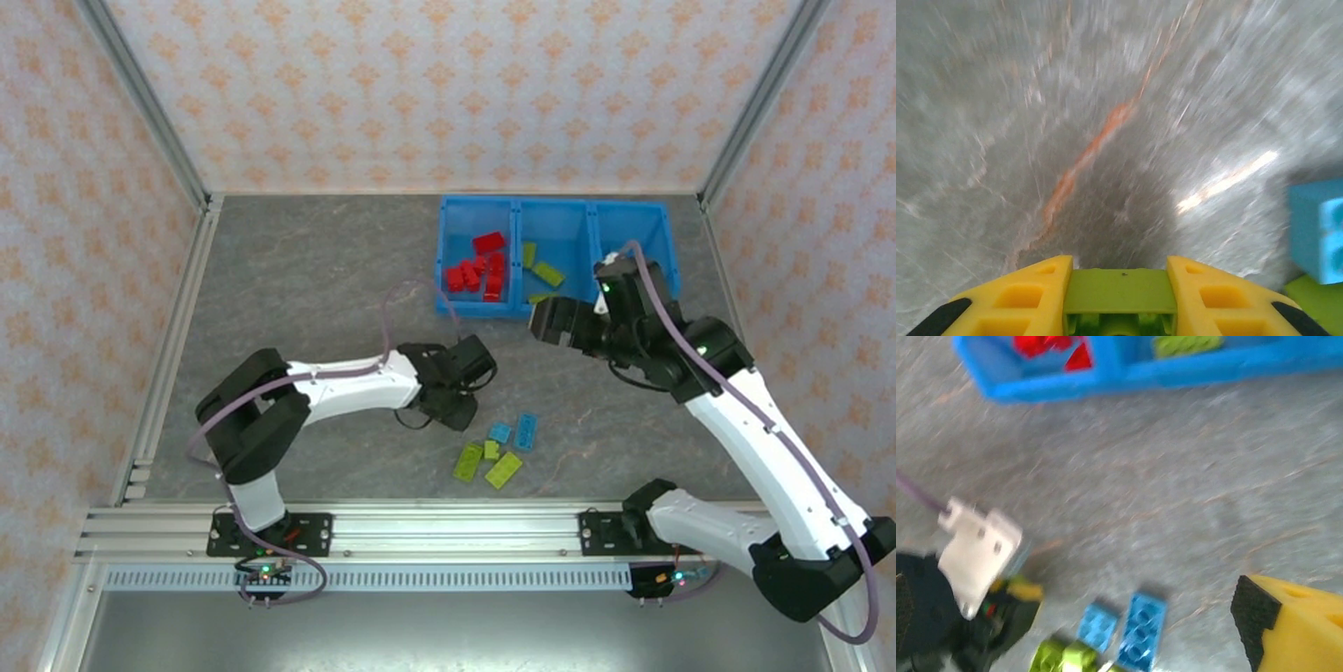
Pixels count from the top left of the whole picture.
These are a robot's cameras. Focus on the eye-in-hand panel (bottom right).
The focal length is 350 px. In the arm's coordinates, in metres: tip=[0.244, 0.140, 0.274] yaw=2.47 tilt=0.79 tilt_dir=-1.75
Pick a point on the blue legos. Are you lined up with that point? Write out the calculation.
Blue legos: at (1143, 632)
Where the gripper would land, going straight down: (1189, 552)
Gap right in the picture: about -0.042 m
Gap up in the picture: about -0.069 m
Picture right, in the arm's axes = (cos(yaw), sin(yaw)) = (cos(2.47), sin(2.47)) = (-0.783, 0.622)
Picture up, in the arm's axes = (-sin(yaw), cos(yaw)) = (-0.622, -0.783)
Move = gap right * picture right + gap up * picture up = -0.042 * (-0.783, 0.622) + (-0.069) * (-0.622, -0.783) = (0.076, 0.028) m
Target = tip + move = (0.244, 0.140) + (0.076, 0.028) = (0.320, 0.168) m
Length of the move = sqrt(0.076^2 + 0.028^2) = 0.081 m
Lined up (within 0.02 m)? 0.081 >= 0.02, so no
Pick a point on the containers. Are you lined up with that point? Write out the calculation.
Containers: at (1048, 385)
Where the gripper would land, going straight down: (1189, 552)
Gap right in the picture: about -0.120 m
Gap up in the picture: about 0.170 m
Picture right, in the arm's axes = (cos(yaw), sin(yaw)) = (cos(2.47), sin(2.47)) = (-0.783, 0.622)
Picture up, in the arm's axes = (-sin(yaw), cos(yaw)) = (-0.622, -0.783)
Move = gap right * picture right + gap up * picture up = -0.120 * (-0.783, 0.622) + 0.170 * (-0.622, -0.783) = (-0.012, -0.208) m
Target = tip + move = (0.244, 0.140) + (-0.012, -0.208) = (0.232, -0.068) m
Length of the move = sqrt((-0.012)^2 + (-0.208)^2) = 0.208 m
Lined up (within 0.02 m)? 0.208 >= 0.02, so no
